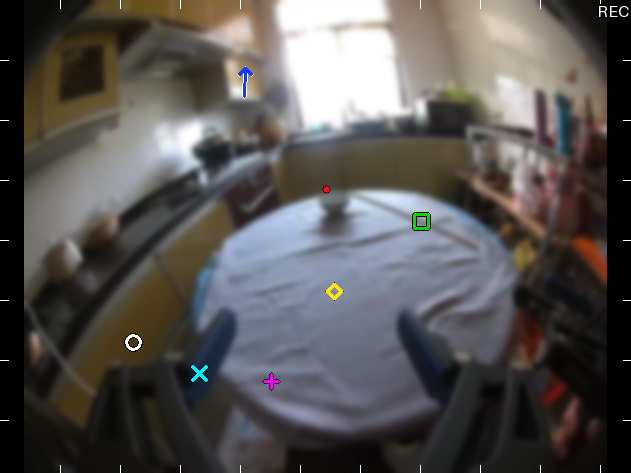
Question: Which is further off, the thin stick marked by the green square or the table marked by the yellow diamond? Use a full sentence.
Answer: Measured from the camera, the farther of the thin stick marked by the green square and the table marked by the yellow diamond is the thin stick.

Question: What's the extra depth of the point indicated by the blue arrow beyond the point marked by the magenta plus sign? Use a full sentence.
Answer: The distance from the camera to the point indicated by the blue arrow exceeds that to the point marked by the magenta plus sign by 1076 mm.

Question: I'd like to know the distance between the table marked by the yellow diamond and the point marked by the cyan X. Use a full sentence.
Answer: Going straight from the table marked by the yellow diamond to the point marked by the cyan X covers 405 mm.

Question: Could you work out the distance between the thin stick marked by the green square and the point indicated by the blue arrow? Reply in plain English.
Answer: Straight-line distance, the thin stick marked by the green square to the point indicated by the blue arrow: 1893 mm.

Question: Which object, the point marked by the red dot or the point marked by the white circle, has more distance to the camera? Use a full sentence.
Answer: Of the two, the point marked by the red dot and the point marked by the white circle, the farther is the point marked by the red dot.

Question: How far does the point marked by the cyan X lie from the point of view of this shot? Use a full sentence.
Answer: From where the picture was taken, the point marked by the cyan X is about 69 mm away.

